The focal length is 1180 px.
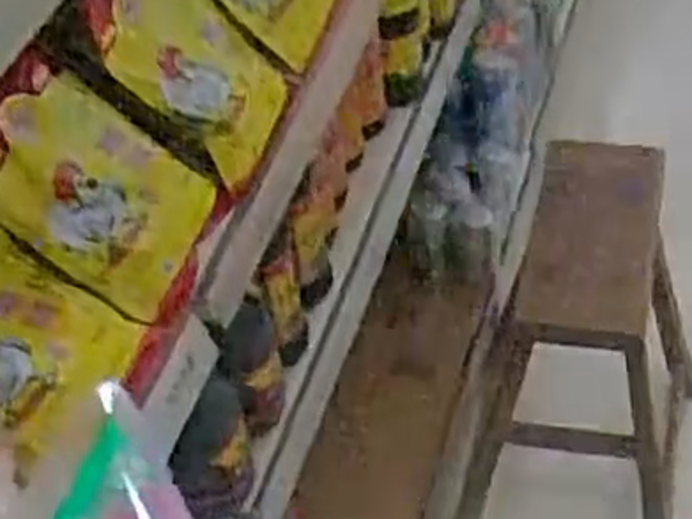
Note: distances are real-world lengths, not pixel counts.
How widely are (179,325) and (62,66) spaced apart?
0.662 feet

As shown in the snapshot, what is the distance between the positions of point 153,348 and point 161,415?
5.2cm

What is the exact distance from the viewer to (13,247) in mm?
795

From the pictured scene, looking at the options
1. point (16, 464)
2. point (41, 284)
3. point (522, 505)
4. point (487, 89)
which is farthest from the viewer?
point (522, 505)

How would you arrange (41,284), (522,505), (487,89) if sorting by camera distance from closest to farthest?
(41,284) → (487,89) → (522,505)

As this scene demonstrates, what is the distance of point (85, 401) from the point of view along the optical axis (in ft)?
2.450

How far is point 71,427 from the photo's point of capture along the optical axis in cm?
74.2

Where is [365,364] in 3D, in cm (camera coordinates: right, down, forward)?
(2.8, 15.1, 170.8)

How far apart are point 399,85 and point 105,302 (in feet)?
2.252

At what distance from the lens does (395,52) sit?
1442 mm

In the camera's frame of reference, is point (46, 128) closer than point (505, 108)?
Yes

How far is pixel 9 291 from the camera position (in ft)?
2.569

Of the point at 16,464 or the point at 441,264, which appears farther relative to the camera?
the point at 441,264

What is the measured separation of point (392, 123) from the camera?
57.25 inches

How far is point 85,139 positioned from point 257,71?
19.4 cm

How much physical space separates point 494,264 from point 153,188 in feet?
3.131

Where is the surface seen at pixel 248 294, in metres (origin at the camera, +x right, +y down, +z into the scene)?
(-0.090, 0.033, 1.105)

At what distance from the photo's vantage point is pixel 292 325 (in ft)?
3.820

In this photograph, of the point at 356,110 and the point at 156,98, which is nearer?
the point at 156,98

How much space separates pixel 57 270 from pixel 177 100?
0.516ft

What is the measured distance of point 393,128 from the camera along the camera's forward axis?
1.473m

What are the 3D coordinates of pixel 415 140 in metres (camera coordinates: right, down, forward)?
(0.092, -0.158, 1.562)

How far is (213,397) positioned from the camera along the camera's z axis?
1.022 m
